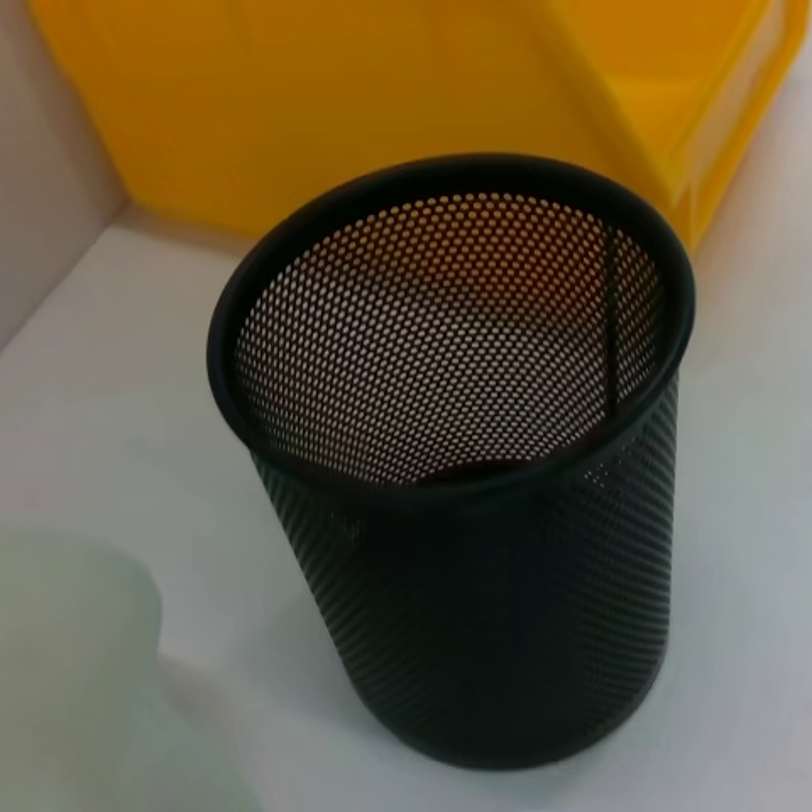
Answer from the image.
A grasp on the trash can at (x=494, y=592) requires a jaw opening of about 7.7 centimeters.
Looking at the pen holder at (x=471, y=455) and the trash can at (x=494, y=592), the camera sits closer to the trash can.
